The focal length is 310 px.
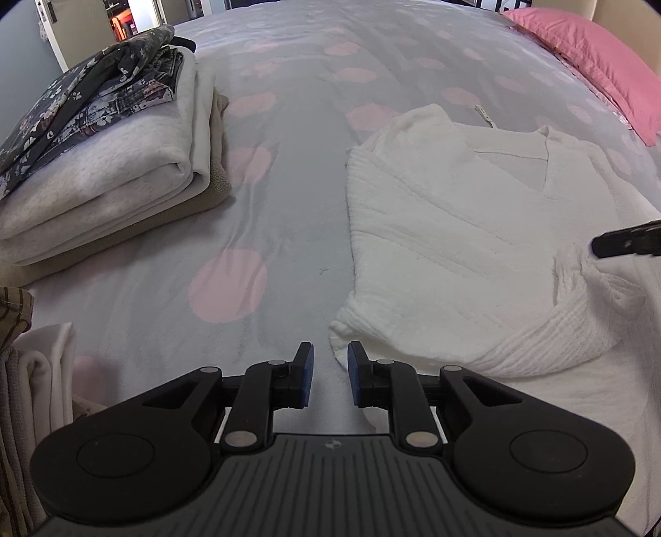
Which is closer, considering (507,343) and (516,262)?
(507,343)

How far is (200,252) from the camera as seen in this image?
26.7 centimetres

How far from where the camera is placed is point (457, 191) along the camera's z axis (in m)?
0.300

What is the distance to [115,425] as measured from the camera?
5.4cm

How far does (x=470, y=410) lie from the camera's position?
6.7cm

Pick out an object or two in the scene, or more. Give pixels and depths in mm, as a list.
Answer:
- bed [289,207]: 290 mm

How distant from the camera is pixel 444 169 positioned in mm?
316

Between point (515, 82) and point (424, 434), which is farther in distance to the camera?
point (515, 82)

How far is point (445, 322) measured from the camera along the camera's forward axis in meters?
0.223

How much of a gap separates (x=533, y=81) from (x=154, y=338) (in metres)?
0.837

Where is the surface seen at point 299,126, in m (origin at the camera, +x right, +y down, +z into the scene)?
(-0.042, -0.190, 0.360)

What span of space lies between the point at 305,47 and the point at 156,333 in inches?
24.28

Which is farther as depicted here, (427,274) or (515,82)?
(515,82)

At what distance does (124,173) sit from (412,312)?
0.248 meters

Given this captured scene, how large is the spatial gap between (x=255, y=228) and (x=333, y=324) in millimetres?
119

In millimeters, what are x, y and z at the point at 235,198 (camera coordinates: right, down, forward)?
(-100, -79, 299)

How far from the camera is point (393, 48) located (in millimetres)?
521

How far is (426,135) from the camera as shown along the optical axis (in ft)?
1.081
